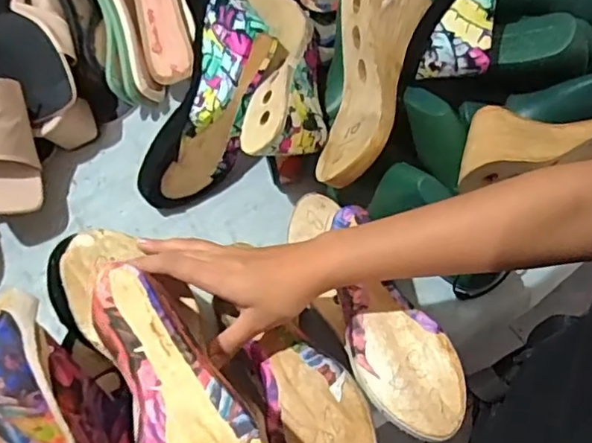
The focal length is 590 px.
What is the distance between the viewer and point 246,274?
44.9 centimetres

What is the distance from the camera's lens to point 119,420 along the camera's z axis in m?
0.48

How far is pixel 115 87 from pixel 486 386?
1.673ft

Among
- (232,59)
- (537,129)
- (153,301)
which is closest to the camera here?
(153,301)

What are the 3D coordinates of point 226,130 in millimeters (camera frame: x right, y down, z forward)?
(-67, -94, 643)

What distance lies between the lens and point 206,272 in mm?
455

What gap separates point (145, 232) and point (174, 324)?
29.7cm

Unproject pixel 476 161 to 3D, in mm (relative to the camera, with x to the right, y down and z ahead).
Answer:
(164, -53, 509)

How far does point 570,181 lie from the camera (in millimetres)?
373

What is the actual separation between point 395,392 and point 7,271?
460 mm

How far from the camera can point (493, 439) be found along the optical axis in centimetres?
39.3

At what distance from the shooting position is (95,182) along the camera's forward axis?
716 millimetres

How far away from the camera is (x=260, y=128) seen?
1.893ft

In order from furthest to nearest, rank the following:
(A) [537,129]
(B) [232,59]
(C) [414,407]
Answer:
(B) [232,59] > (A) [537,129] > (C) [414,407]

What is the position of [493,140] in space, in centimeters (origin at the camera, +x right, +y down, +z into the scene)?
(18.3, -7.3, 51.8)

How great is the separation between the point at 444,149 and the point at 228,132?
0.749 ft

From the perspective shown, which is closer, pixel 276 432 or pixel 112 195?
pixel 276 432

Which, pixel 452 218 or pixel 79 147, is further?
pixel 79 147

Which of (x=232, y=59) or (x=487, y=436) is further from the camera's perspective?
(x=232, y=59)

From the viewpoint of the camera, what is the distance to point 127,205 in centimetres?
69.6

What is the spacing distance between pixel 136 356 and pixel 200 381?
0.04 meters

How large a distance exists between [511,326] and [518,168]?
161 millimetres

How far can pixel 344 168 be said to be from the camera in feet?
1.83
